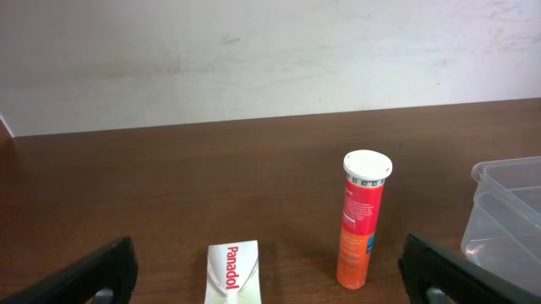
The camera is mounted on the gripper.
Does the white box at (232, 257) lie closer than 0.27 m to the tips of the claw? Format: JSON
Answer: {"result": true}
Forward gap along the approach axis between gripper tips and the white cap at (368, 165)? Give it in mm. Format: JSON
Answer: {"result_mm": 104}
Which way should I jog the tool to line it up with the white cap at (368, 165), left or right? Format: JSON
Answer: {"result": "right"}
